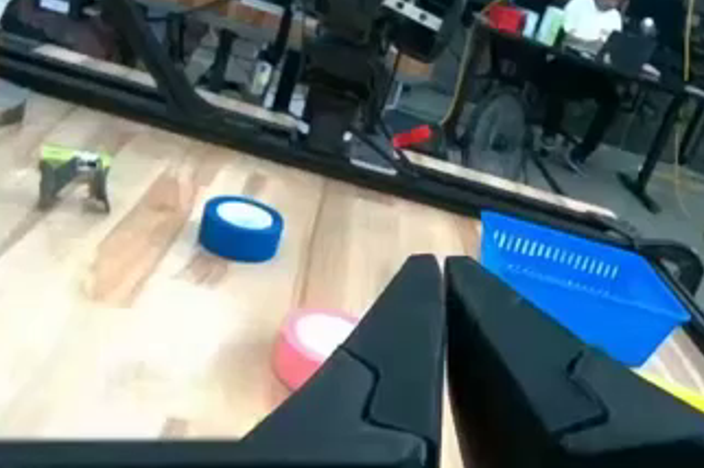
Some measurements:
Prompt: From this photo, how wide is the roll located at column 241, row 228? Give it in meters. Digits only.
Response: 0.057

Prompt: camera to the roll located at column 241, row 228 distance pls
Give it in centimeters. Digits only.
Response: 51.2

